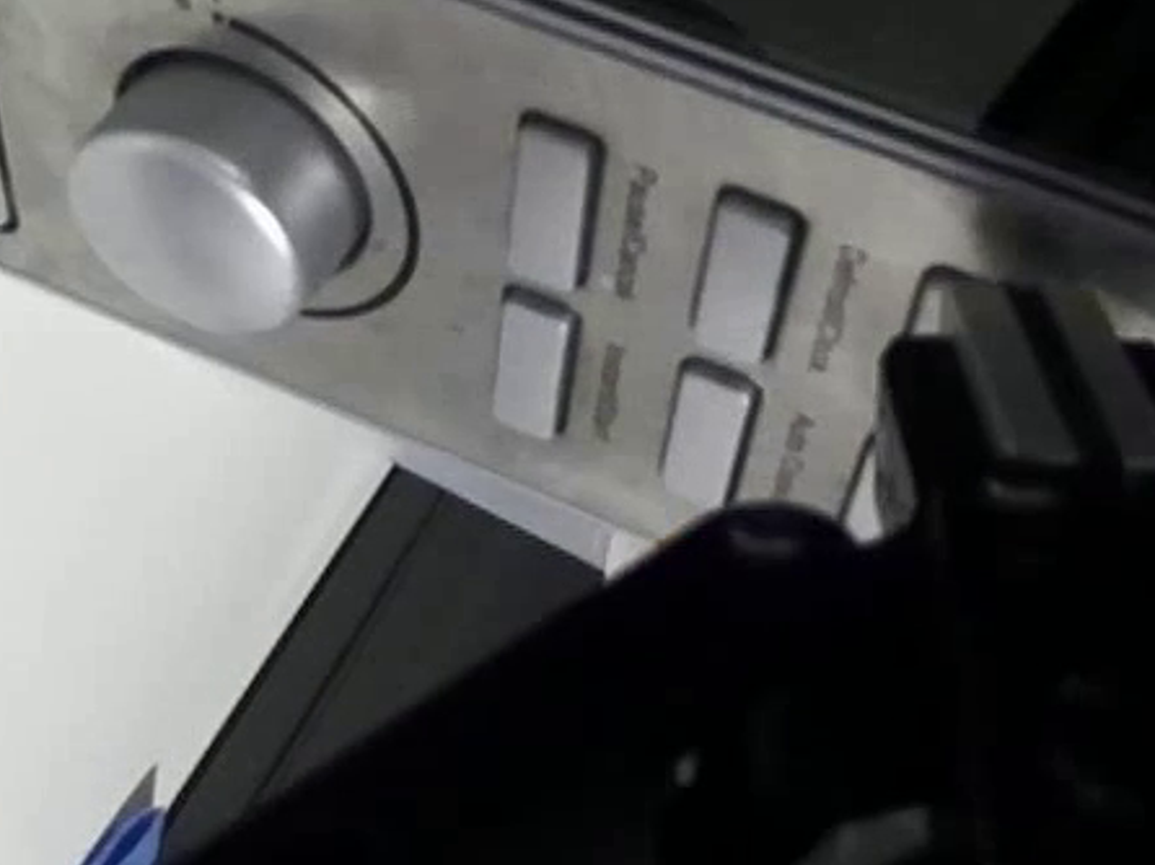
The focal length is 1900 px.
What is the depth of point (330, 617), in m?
0.634
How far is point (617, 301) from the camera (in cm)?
20.3
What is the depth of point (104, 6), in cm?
20.1
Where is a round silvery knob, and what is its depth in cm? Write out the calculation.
Location: (226, 195)
Edge pixels: (107, 112), (331, 280)
Size in the image = √((331 - 107)² + (280 - 112)²) = 280 px
Physical size ≈ 2.9 cm
Distance from the camera = focal length × physical size / size in the image = 1900 × 2.9 / 280 = 19.7 cm
